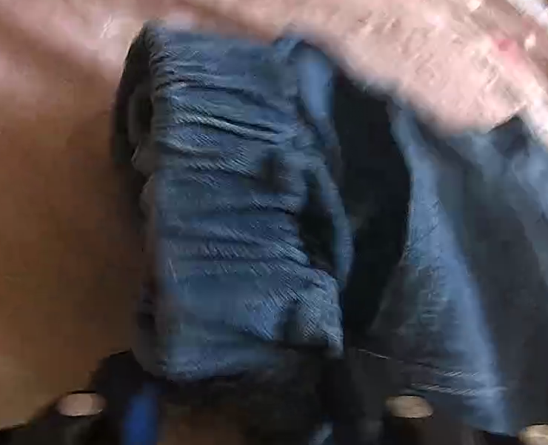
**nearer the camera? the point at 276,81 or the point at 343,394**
the point at 343,394

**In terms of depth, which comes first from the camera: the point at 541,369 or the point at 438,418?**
the point at 438,418

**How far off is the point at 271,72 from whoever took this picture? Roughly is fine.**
0.12 meters

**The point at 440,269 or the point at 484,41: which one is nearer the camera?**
the point at 440,269

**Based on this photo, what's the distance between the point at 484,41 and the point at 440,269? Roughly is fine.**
0.37 meters

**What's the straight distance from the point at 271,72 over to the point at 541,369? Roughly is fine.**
0.16 meters

